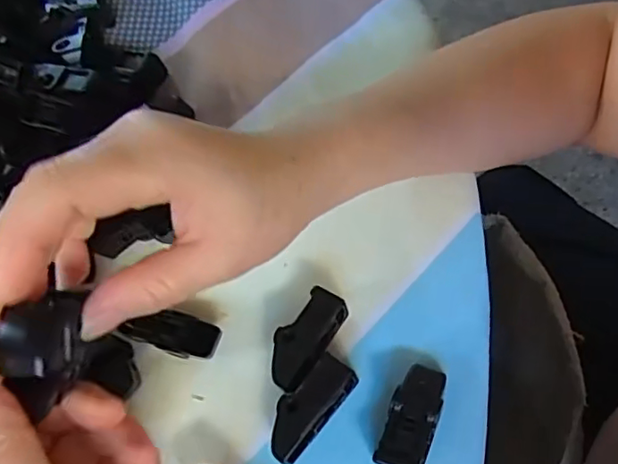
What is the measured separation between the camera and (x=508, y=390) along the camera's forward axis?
508 mm

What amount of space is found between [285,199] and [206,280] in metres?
0.043

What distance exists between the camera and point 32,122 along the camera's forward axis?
1.074ft

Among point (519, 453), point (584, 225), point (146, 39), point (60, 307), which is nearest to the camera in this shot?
point (60, 307)

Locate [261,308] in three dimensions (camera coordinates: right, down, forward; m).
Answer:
(-0.023, 0.039, 0.300)

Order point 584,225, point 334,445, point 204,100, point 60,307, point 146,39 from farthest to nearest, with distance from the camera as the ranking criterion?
point 584,225 → point 146,39 → point 204,100 → point 334,445 → point 60,307

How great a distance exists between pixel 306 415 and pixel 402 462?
0.046 meters

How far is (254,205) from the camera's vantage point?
225 mm

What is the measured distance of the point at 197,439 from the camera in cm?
27.8

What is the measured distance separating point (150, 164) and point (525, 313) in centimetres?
40.4

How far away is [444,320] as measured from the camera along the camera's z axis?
0.281m

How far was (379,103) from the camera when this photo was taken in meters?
0.265

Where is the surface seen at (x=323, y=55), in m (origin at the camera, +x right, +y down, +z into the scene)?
(0.011, -0.106, 0.359)

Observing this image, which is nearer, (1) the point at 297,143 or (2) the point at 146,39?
(1) the point at 297,143

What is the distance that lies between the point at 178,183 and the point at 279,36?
0.640 ft

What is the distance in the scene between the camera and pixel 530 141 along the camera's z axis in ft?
1.008

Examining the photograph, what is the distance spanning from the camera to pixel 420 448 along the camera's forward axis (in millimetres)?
242

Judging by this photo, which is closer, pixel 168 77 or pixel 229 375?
pixel 229 375

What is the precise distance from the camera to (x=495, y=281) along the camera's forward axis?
0.509m

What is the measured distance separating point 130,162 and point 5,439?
89 mm

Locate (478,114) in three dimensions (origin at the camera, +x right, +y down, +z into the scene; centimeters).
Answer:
(8.8, -6.1, 29.3)

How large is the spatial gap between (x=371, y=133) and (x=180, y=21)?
0.199 m

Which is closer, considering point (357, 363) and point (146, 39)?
point (357, 363)
